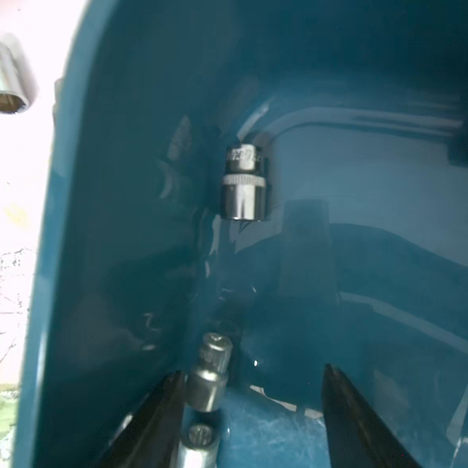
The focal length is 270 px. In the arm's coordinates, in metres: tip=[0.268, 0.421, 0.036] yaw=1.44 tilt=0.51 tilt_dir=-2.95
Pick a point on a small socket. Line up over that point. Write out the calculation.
Small socket: pixel (211, 379)
Going straight down, the gripper lands at: (258, 364)
Offset right in the image: about -0.017 m
Offset up in the image: about -0.002 m
Image right, in the arm's axes = (cos(yaw), sin(yaw)) = (cos(1.44), sin(1.44)) = (0.130, 0.991)
Image up, in the arm's axes = (-sin(yaw), cos(yaw)) = (-0.991, 0.130)
Move = offset right * image right + offset up * image up = -0.017 * (0.130, 0.991) + (-0.002) * (-0.991, 0.130) = (0.000, -0.017) m
New position = tip + move = (0.268, 0.421) + (0.000, -0.017) = (0.268, 0.404) m
Distance to move = sqrt(0.000^2 + (-0.017)^2) = 0.017 m
Lined up already (within 0.02 m)? 0.017 < 0.02, so yes
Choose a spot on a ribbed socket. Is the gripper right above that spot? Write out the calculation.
Ribbed socket: pixel (244, 183)
Going straight down, the gripper lands at: (258, 364)
Offset right in the image: about -0.003 m
Offset up in the image: about 0.067 m
Image right, in the arm's axes = (cos(yaw), sin(yaw)) = (cos(1.44), sin(1.44)) = (0.130, 0.991)
Image up, in the arm's axes = (-sin(yaw), cos(yaw)) = (-0.991, 0.130)
Move = offset right * image right + offset up * image up = -0.003 * (0.130, 0.991) + 0.067 * (-0.991, 0.130) = (-0.067, 0.006) m
New position = tip + move = (0.268, 0.421) + (-0.067, 0.006) = (0.201, 0.427) m
Distance to move = sqrt((-0.067)^2 + 0.006^2) = 0.067 m
Lined up (within 0.02 m)? 0.067 >= 0.02, so no
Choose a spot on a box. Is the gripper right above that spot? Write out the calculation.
Box: pixel (119, 207)
Going straight down, the gripper lands at: (258, 364)
Offset right in the image: about -0.030 m
Offset up in the image: about 0.057 m
Image right, in the arm's axes = (cos(yaw), sin(yaw)) = (cos(1.44), sin(1.44)) = (0.130, 0.991)
Image up, in the arm's axes = (-sin(yaw), cos(yaw)) = (-0.991, 0.130)
Move = offset right * image right + offset up * image up = -0.030 * (0.130, 0.991) + 0.057 * (-0.991, 0.130) = (-0.060, -0.022) m
New position = tip + move = (0.268, 0.421) + (-0.060, -0.022) = (0.208, 0.399) m
Distance to move = sqrt((-0.060)^2 + (-0.022)^2) = 0.064 m
Lined up (within 0.02 m)? 0.064 >= 0.02, so no
